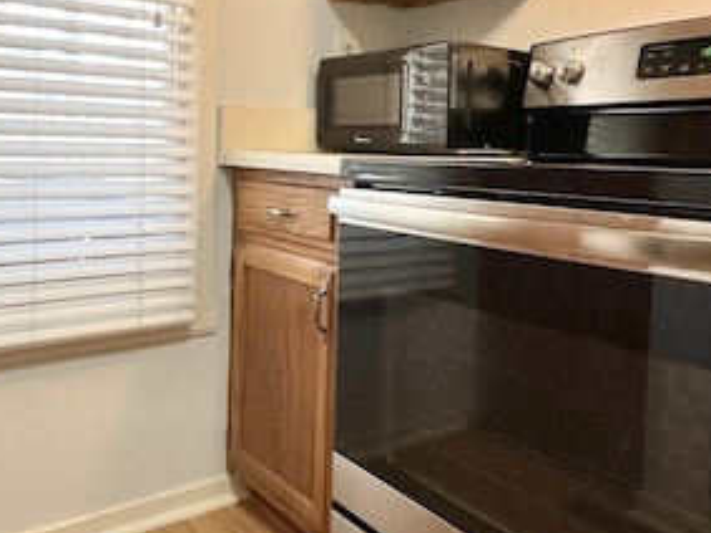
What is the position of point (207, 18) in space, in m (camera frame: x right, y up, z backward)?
(-0.38, 0.64, -1.66)

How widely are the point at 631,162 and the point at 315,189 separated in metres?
0.62

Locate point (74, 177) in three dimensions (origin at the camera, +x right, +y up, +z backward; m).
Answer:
(-0.65, 0.20, -1.48)

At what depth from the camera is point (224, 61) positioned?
174cm

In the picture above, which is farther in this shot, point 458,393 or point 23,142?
point 23,142

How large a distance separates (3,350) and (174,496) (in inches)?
24.5

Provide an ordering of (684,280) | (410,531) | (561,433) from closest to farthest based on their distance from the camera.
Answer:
(684,280)
(561,433)
(410,531)

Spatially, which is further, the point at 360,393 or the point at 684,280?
the point at 360,393

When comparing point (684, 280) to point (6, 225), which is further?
point (6, 225)

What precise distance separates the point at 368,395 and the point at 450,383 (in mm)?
205

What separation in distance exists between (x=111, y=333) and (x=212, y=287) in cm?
30

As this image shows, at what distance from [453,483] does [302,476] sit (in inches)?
21.1

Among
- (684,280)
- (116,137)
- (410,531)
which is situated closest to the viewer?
(684,280)

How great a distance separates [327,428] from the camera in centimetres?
155

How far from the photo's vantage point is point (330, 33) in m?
1.97

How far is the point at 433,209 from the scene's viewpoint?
111 cm

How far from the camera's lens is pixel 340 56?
1.96m

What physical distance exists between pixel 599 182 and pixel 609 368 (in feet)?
0.77

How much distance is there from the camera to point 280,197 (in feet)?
5.38

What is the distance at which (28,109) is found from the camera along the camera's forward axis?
1.38m

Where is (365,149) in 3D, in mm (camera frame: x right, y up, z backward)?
(17, 315, -1821)

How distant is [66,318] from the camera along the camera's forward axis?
1.52 metres

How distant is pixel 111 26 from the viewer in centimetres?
148
